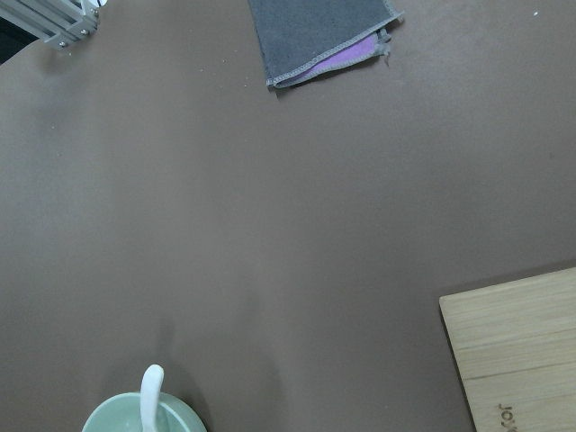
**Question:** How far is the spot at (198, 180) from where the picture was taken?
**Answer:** approximately 43.6 centimetres

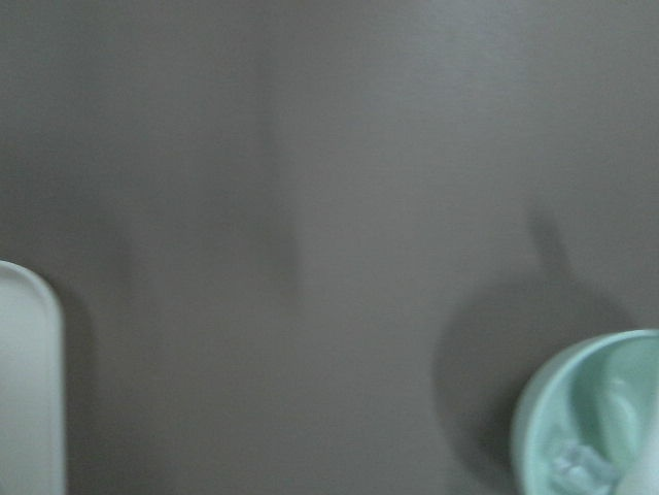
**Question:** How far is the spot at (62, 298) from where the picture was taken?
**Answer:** approximately 27.2 centimetres

